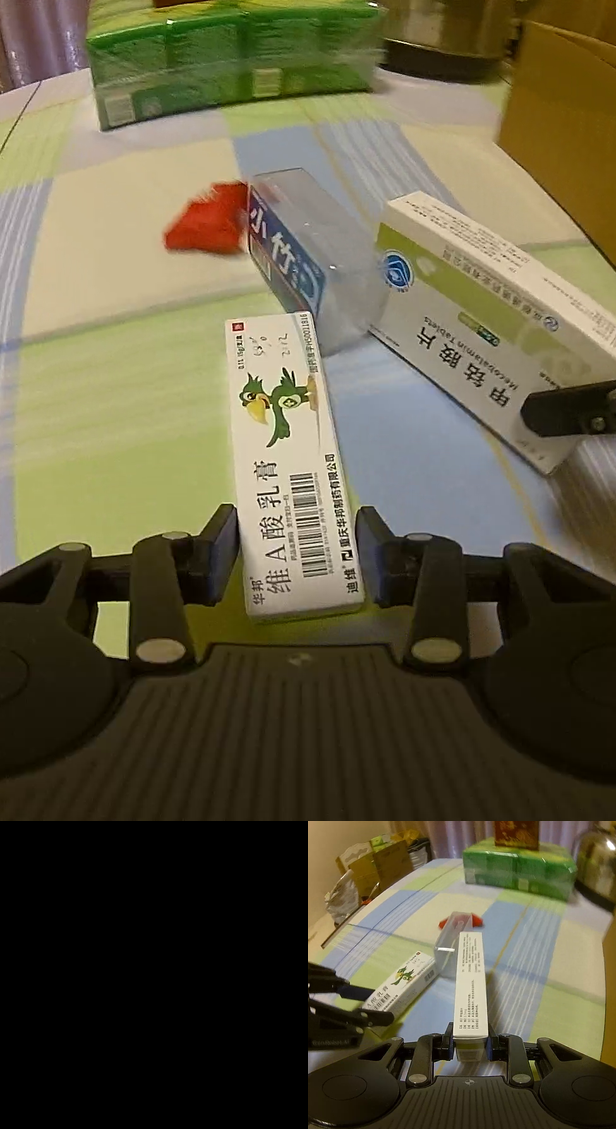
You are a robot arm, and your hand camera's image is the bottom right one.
Query: For this photo, is the green shrink-wrapped pack at (519, 873) or the spot at (363, 1027) closer to the camera?
Result: The spot at (363, 1027)
Query: is the spot at (497, 854) further away than 200 mm from cam
Answer yes or no.
Result: Yes
Query: What's the range from the camera to the spot at (399, 893)?
Result: 447 mm
Query: I'd like to know how much farther the spot at (587, 945) is than the spot at (540, 1020) from where the camera is.
Result: 63 mm
Query: the spot at (334, 1000) further from lens than the spot at (328, 982)
Answer yes or no.
Result: Yes
